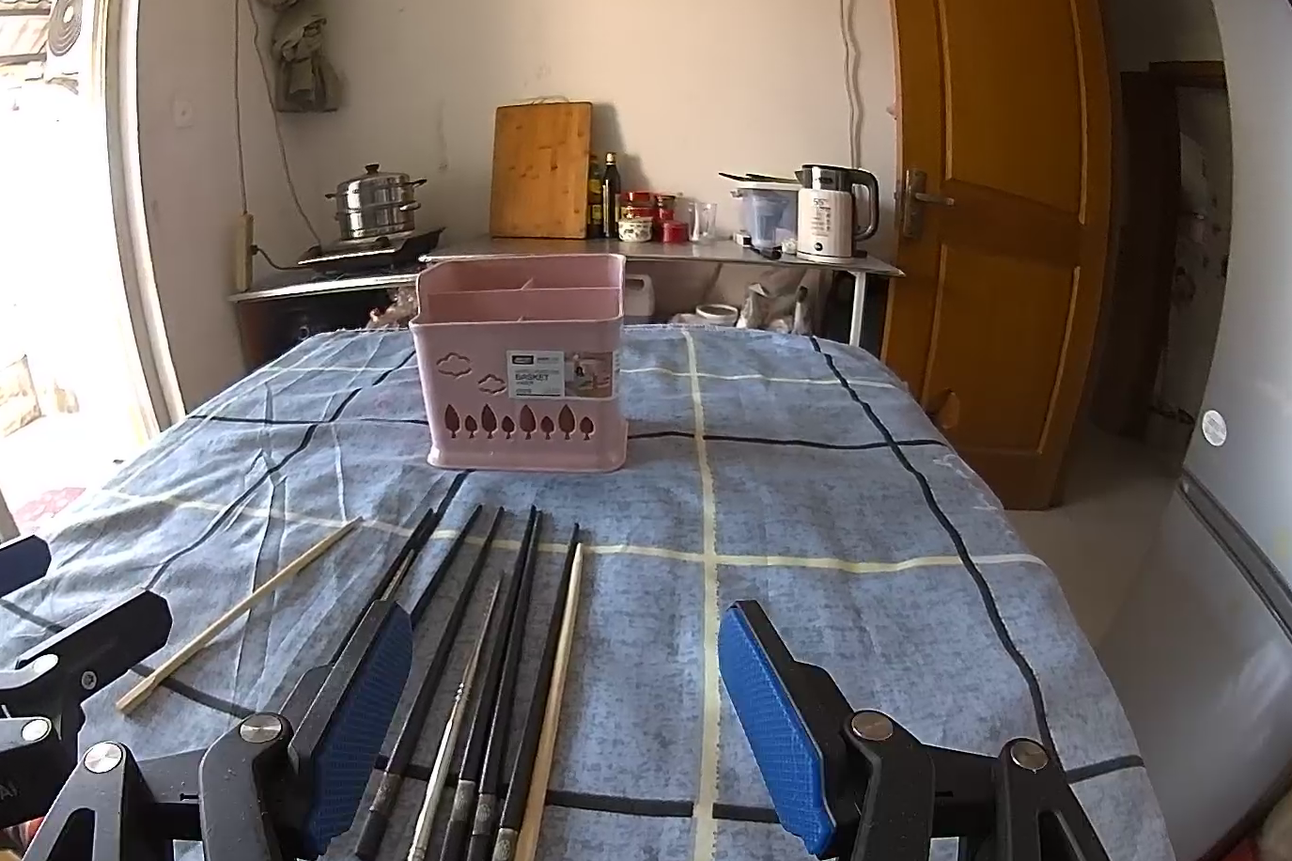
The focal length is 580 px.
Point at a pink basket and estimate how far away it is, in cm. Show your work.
Location: (520, 341)
Edges: (419, 364), (619, 362)
Apparent size = √((619 - 419)² + (364 - 362)²) = 200 px
True size ≈ 13.8 cm
Distance from the camera = focal length × true size / apparent size = 580 × 13.8 / 200 = 40.0 cm
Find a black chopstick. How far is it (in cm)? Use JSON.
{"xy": [505, 851], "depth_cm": 16.6}
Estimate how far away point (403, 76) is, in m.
1.55
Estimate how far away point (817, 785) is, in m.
0.07
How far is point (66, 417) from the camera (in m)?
2.61
